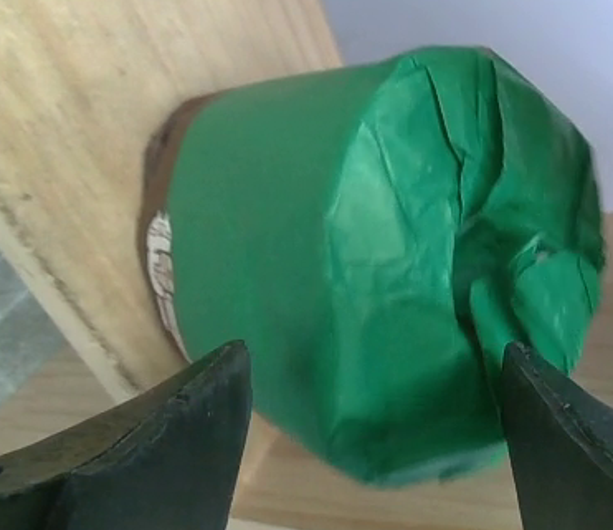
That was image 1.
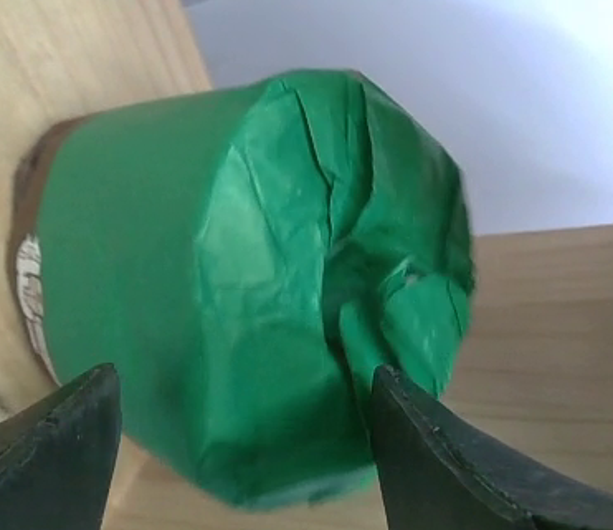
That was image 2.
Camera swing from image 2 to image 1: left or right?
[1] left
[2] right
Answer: [1]
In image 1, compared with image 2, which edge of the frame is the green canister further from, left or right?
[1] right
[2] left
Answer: [2]
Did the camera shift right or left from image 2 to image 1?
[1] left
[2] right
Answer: [1]
